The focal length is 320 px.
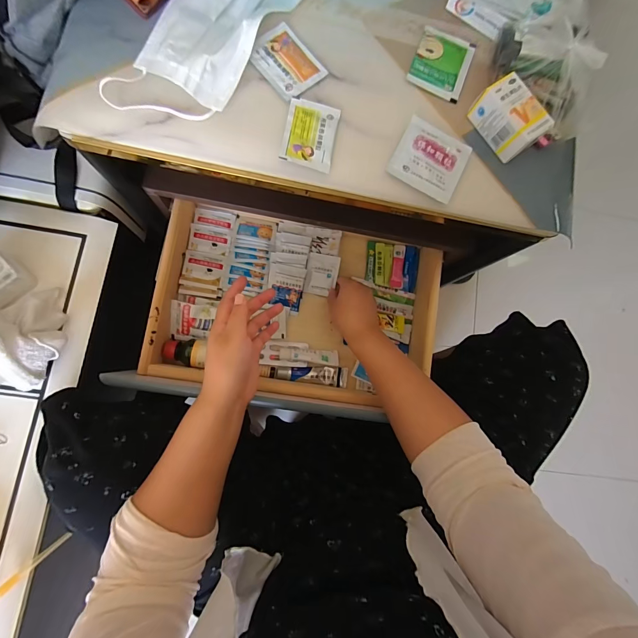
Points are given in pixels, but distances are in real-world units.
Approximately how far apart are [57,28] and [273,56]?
8.31 inches

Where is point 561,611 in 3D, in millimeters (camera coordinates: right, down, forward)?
(148, 179, 196)

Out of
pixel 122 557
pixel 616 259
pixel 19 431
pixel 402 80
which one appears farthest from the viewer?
pixel 616 259

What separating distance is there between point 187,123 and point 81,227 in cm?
22.2

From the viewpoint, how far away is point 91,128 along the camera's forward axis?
29.4 cm

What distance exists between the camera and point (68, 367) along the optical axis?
0.396m

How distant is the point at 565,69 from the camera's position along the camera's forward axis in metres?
0.310

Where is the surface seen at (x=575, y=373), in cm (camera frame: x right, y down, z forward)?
(35.1, 7.4, 43.8)

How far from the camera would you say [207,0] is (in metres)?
0.303

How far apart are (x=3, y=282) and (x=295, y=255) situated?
368 millimetres

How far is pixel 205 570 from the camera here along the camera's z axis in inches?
13.83

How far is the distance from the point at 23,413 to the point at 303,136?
0.443m

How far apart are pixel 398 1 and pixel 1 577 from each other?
0.767 m

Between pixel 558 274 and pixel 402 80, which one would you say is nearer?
pixel 402 80

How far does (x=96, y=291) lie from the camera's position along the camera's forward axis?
1.356 ft

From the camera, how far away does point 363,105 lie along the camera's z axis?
1.059ft

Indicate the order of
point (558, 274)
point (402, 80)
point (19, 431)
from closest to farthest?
1. point (402, 80)
2. point (19, 431)
3. point (558, 274)

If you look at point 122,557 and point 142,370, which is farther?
point 142,370

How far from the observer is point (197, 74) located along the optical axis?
0.289 meters

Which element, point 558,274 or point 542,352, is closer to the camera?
point 542,352

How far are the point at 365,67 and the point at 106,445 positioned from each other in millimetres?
484

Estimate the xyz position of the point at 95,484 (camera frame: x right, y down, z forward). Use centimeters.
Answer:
(-23.0, 17.0, 32.9)

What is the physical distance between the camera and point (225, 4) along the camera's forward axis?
30.9 cm
